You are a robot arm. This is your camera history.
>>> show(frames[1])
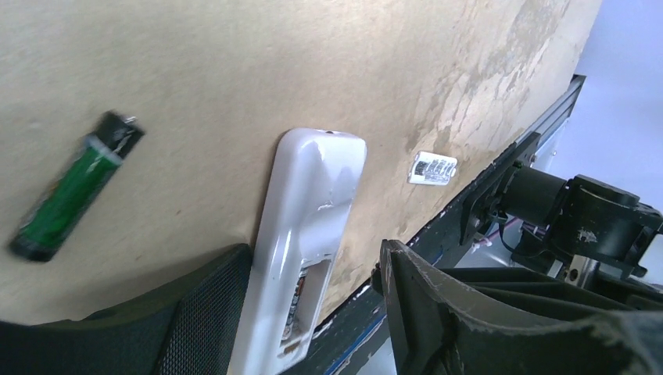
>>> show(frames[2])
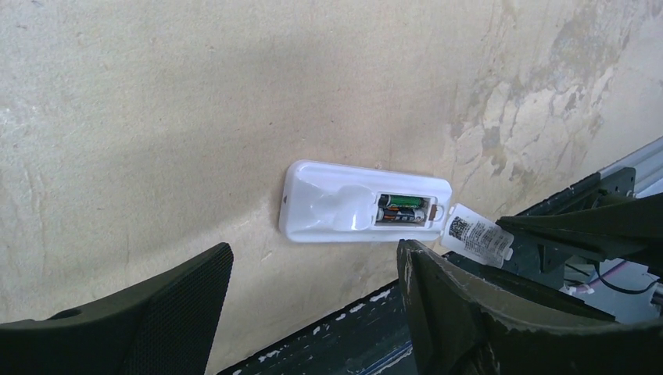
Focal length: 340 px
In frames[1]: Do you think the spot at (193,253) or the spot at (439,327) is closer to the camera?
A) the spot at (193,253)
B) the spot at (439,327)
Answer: B
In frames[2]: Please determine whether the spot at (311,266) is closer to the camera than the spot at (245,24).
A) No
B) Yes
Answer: A
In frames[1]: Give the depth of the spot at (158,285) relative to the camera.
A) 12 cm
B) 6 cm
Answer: A
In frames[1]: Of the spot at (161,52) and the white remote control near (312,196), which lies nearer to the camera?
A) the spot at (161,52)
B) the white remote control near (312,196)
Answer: A
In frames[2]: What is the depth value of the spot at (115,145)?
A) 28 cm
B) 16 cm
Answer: B
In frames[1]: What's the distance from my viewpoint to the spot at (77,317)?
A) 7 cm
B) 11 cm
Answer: B
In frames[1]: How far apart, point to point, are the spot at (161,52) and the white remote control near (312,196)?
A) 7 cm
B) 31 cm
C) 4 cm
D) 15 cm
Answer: A
